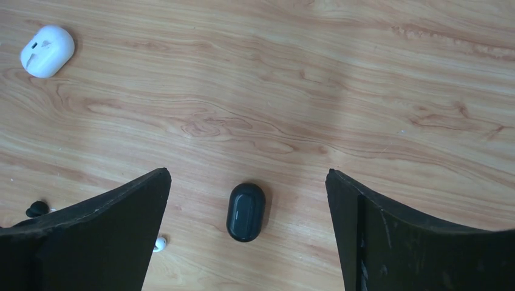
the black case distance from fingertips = 14 cm
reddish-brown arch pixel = Reddish-brown arch not visible
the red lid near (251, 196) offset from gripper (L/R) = Not in frame
